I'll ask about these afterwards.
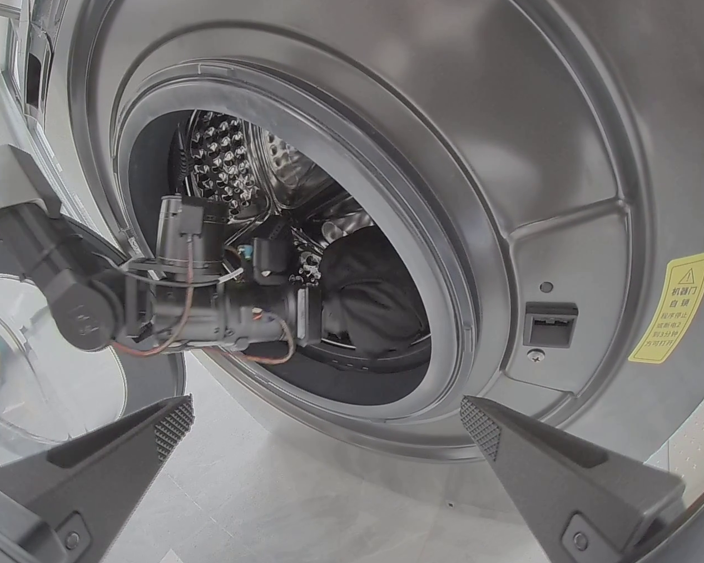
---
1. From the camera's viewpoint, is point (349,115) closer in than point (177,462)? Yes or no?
yes
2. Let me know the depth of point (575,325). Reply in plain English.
Roughly 0.107 m from the viewpoint.
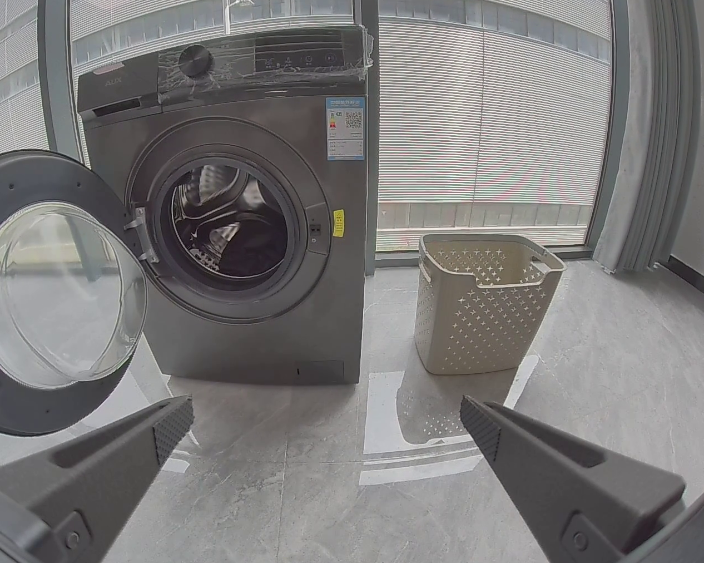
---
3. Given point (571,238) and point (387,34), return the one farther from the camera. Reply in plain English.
Point (571,238), it's more distant.
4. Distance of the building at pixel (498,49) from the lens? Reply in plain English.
Depth: 1.006 m.
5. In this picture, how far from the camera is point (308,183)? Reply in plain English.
About 0.512 m from the camera.
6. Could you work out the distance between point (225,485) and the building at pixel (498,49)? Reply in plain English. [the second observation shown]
Roughly 1.841 m.
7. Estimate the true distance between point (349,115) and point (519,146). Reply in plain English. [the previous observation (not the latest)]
About 0.058 m, straight-line.
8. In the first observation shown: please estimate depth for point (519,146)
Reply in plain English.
About 0.076 m.
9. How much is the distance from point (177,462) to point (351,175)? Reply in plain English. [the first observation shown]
Roughly 0.866 m.
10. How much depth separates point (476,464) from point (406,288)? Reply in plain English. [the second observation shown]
Point (406,288) is 0.678 m farther back.
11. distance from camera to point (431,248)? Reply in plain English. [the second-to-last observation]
Point (431,248) sits about 0.115 m away.
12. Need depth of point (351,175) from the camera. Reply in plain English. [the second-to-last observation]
That's 0.107 m.
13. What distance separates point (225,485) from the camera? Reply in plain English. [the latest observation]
The depth is 0.531 m.
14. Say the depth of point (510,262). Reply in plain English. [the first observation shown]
Depth: 0.106 m.
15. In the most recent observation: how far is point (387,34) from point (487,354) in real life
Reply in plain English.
About 1.261 m, straight-line.
